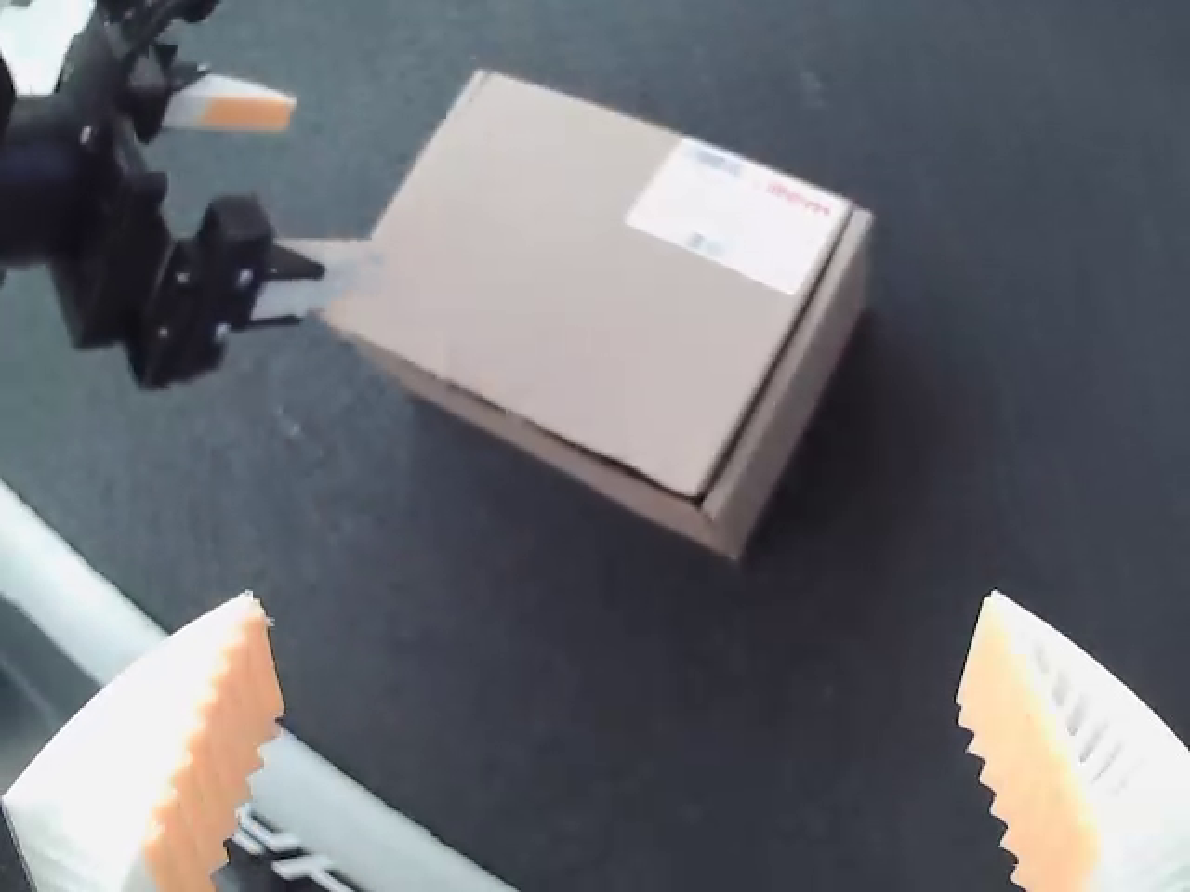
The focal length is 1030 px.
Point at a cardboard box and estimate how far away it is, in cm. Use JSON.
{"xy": [621, 296], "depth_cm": 36.1}
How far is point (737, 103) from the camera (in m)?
0.480
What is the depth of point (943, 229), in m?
0.443
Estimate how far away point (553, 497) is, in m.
0.447
